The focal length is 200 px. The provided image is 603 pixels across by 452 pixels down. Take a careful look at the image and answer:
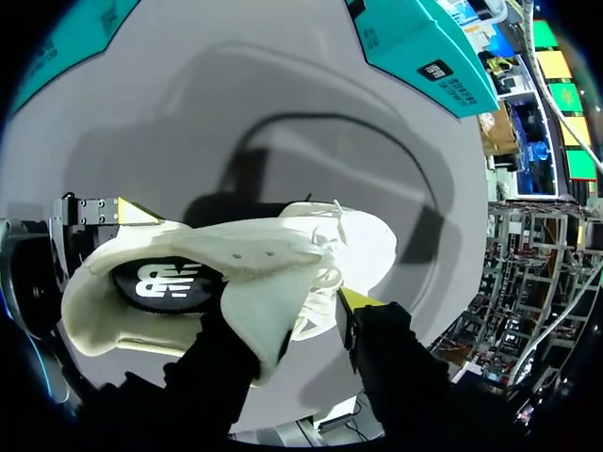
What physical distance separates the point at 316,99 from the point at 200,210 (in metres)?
0.18

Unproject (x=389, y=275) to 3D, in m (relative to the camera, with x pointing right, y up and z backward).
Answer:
(0.125, -0.088, -0.269)

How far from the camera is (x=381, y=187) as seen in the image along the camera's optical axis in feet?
0.83

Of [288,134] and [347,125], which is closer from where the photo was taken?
[288,134]

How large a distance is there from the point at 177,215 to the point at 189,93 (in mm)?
124

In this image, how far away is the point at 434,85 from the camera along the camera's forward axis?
0.859ft

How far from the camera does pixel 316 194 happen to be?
0.21 m

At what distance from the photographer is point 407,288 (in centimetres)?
29.2

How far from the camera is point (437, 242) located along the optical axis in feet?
1.07

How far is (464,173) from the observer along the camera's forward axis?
1.272ft

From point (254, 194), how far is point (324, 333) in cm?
19.2

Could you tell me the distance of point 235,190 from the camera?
17.8 centimetres

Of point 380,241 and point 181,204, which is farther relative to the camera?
point 380,241

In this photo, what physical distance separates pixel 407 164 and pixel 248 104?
242 millimetres

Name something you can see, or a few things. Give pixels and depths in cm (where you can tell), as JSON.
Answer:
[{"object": "raised tongue", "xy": [258, 301]}, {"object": "dark insole", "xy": [170, 280], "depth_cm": 12.1}]

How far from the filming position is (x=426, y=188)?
0.985 ft

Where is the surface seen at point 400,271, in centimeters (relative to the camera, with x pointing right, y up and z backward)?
(15.0, -8.7, -28.0)

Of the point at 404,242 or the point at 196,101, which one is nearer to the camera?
the point at 196,101
